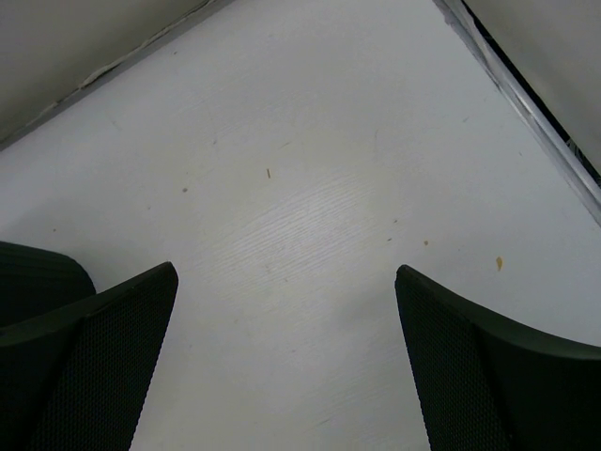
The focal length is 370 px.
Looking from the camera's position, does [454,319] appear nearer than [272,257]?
Yes

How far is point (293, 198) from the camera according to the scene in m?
0.45

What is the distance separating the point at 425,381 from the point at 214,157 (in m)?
0.42

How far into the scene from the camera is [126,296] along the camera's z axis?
0.11m

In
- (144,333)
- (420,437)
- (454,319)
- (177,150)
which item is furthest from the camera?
(177,150)

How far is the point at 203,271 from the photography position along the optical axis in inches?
17.92

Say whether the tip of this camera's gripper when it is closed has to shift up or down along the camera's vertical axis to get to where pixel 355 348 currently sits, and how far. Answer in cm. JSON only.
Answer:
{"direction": "down", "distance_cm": 11.2}

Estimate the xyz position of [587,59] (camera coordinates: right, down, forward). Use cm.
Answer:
(27.2, -16.3, 34.5)

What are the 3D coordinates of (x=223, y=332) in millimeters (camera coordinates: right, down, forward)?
(-93, 120, 437)

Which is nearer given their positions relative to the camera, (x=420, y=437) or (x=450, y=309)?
(x=450, y=309)

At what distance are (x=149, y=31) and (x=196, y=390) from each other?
495mm

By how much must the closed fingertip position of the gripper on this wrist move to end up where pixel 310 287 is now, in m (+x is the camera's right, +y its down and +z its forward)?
(0.017, 0.048, 0.274)

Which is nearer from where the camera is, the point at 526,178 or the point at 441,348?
the point at 441,348

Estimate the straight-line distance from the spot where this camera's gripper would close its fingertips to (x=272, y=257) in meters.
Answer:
0.29

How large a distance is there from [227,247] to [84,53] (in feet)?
1.15

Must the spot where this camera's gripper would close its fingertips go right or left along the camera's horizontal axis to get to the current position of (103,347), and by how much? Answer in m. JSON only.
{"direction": "left", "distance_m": 0.045}

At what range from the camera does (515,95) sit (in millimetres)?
418

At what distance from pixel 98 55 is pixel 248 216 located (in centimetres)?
33.4

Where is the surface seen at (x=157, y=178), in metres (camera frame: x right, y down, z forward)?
(-0.192, -0.071, 0.491)

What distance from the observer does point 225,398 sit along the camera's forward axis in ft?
1.39

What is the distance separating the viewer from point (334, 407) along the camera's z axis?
397 mm

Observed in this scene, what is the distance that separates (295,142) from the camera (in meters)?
0.46

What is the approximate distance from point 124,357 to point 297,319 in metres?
0.32

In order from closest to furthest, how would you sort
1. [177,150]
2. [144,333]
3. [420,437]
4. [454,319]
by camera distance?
1. [454,319]
2. [144,333]
3. [420,437]
4. [177,150]

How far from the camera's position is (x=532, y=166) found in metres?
0.39

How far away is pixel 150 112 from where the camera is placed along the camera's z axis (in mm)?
510

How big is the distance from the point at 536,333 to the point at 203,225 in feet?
1.39
